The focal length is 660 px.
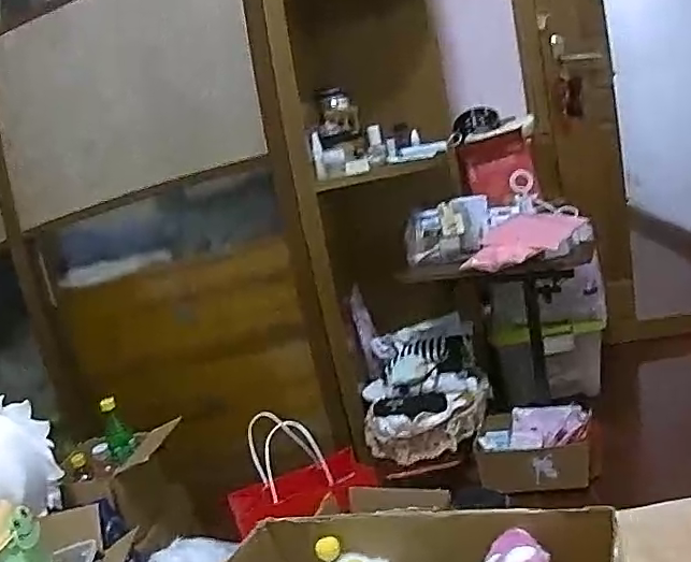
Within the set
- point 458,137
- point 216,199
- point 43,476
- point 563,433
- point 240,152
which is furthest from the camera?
point 458,137

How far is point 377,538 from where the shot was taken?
400 millimetres

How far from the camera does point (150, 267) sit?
1.559m

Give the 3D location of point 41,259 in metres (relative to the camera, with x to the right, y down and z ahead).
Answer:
(-0.759, -0.087, 1.535)

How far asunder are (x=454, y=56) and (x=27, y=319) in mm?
1357

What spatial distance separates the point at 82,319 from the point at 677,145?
1.779m

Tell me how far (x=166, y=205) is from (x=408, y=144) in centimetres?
58.7

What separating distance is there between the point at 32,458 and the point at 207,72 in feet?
2.687

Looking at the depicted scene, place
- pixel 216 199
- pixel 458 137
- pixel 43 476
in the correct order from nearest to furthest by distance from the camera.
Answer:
pixel 43 476 < pixel 216 199 < pixel 458 137

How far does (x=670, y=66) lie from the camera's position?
181.9cm

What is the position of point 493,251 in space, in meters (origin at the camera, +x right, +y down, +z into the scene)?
(0.275, -0.057, 1.228)

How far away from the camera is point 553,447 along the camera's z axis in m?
1.251

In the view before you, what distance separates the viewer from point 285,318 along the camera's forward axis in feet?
5.008

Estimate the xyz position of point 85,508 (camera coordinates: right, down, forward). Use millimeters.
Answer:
(-457, 355, 1023)

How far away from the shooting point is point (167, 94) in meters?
1.362

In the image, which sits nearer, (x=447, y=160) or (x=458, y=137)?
(x=447, y=160)

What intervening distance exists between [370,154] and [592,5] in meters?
0.904

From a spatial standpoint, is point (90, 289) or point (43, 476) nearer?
point (43, 476)

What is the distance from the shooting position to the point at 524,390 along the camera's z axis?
5.120ft

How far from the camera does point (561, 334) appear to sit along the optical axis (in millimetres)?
1562

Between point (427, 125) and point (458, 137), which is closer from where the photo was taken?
point (427, 125)

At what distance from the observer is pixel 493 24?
71.45 inches

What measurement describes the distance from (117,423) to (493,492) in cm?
76.3
